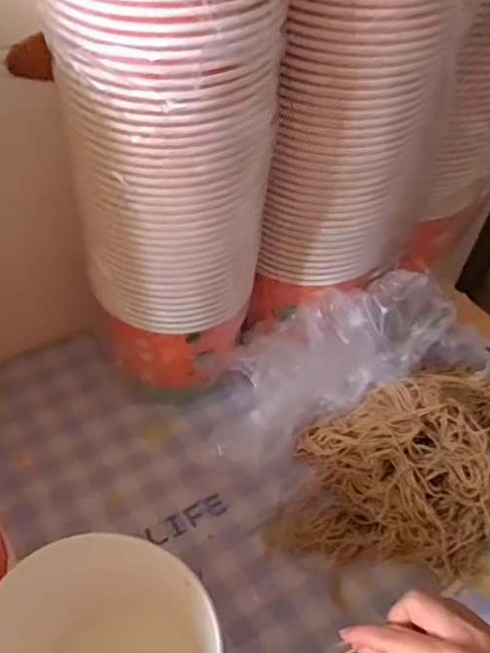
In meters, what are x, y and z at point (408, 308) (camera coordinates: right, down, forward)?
(0.161, -0.014, 0.635)

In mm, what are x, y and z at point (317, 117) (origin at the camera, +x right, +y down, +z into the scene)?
(57, -167, 535)

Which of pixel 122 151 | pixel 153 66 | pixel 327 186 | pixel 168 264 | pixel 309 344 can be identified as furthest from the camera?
pixel 309 344

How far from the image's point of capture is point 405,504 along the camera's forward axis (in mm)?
564

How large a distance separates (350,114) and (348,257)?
15.0 centimetres

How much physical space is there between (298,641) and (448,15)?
0.510 metres

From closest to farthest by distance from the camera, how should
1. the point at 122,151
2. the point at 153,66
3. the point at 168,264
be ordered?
the point at 153,66
the point at 122,151
the point at 168,264

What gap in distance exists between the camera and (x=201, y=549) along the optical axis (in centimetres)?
56.4

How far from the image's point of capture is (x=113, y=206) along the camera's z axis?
0.488 m

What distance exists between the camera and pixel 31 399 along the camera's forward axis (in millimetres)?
687

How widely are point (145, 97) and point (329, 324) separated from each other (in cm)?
29.5

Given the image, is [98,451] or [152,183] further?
[98,451]

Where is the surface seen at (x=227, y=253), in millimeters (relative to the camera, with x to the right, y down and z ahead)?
(-18, -61, 545)

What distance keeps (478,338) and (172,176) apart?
1.715 feet

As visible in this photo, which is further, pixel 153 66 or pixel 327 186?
pixel 327 186

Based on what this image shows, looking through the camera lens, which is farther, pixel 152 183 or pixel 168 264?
pixel 168 264

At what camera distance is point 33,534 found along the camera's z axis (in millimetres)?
554

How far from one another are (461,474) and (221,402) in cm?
26.1

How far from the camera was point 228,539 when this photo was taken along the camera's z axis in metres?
0.572

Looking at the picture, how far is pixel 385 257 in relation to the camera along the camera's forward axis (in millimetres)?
681

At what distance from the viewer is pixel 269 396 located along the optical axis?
23.94 inches

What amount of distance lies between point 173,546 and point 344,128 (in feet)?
1.325

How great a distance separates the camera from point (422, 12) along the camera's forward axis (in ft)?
1.585
